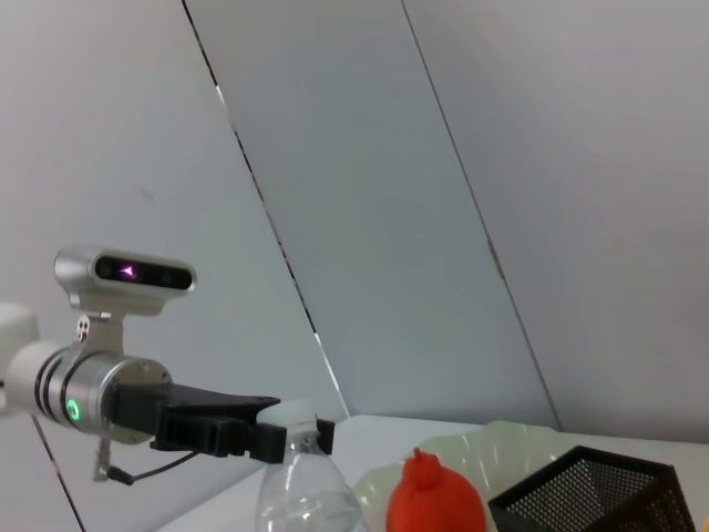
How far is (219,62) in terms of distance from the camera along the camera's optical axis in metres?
0.997

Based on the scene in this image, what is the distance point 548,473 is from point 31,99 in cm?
80.3

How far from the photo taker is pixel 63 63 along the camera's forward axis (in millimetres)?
907

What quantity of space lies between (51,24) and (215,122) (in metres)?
0.246

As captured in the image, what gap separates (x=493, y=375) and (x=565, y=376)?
3.96 inches

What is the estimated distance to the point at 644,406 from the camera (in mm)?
643

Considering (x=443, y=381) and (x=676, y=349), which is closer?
(x=676, y=349)

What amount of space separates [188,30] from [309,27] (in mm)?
272

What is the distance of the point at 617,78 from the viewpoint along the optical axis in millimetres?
557

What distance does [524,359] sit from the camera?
29.18 inches

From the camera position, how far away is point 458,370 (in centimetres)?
82.8

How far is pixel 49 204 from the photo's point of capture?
875 mm

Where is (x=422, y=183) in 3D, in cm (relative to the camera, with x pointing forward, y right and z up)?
(76.9, 7.0, 9.7)

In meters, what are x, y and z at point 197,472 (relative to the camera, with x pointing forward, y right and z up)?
(0.934, -0.227, -0.284)

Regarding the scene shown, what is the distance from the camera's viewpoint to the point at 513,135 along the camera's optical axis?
0.655 m

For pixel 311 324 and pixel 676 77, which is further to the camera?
pixel 311 324

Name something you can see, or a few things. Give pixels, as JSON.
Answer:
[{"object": "bottle", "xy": [304, 499]}]

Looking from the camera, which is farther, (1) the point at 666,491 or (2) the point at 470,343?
(2) the point at 470,343
